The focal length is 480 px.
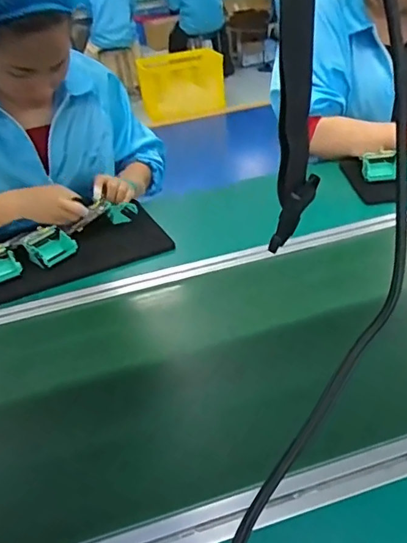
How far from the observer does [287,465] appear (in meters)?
0.20

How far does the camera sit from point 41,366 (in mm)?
713

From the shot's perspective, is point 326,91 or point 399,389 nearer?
point 399,389

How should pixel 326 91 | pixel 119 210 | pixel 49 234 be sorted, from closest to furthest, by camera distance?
1. pixel 49 234
2. pixel 119 210
3. pixel 326 91

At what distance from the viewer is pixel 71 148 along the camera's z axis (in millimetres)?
1048

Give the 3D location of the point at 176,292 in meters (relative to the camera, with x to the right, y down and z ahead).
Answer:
(-0.044, 0.038, 0.787)

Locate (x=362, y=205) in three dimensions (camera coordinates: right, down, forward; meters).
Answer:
(0.314, -0.126, 0.959)

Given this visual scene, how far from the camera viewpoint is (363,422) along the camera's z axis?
82.7 centimetres

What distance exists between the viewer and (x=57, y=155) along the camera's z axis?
1034 mm

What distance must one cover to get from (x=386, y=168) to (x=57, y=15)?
675 millimetres

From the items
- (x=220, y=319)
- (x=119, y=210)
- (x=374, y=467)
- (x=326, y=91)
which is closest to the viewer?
(x=374, y=467)

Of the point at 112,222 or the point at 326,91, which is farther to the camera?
the point at 326,91

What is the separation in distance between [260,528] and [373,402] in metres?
0.48

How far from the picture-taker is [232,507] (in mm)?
444

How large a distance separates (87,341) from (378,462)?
0.46 metres

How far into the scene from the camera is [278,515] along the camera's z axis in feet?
1.41

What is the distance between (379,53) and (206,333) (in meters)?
0.81

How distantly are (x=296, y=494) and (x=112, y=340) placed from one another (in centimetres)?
39.3

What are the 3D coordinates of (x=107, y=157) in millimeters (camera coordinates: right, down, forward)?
(-212, -244, 1117)

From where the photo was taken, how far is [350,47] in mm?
1143

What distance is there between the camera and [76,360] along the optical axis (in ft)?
2.35

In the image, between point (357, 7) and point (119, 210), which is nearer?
point (119, 210)
